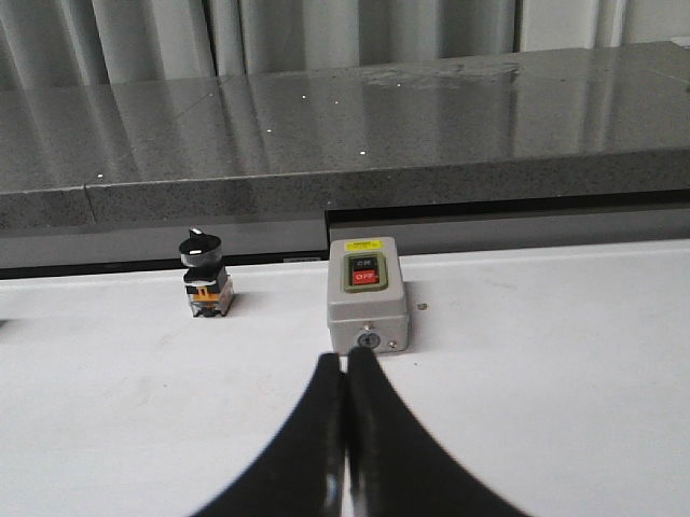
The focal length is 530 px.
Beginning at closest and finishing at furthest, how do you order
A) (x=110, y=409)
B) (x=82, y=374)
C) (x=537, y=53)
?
1. (x=110, y=409)
2. (x=82, y=374)
3. (x=537, y=53)

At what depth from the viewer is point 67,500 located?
30.0 centimetres

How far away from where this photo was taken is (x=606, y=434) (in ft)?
0.994

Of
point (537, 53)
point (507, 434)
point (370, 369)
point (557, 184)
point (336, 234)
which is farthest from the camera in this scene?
point (537, 53)

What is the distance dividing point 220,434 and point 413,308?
0.586ft

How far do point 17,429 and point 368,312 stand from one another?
0.245 metres

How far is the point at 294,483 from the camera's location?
0.068 metres

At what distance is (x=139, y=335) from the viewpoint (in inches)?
17.09

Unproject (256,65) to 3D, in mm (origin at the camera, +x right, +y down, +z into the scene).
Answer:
(-161, -315, 917)

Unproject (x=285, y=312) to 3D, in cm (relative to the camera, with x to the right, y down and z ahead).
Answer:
(-5.4, 5.5, 44.4)

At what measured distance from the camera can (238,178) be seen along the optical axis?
0.473m

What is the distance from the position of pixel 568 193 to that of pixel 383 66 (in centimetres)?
54.9

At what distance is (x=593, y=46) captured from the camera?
0.894 metres

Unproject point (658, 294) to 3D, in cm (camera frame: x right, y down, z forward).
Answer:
(24.3, 3.7, 41.8)

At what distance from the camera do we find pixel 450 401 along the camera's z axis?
337 millimetres

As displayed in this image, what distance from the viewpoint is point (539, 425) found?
0.314 m

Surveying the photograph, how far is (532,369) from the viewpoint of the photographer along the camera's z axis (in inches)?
14.02

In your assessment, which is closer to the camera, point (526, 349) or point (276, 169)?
point (526, 349)

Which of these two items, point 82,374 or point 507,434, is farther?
point 82,374

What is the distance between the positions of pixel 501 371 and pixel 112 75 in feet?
2.863

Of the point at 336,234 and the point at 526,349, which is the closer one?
the point at 526,349

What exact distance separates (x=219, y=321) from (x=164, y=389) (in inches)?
3.16

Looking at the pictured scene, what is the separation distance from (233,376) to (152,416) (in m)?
0.058
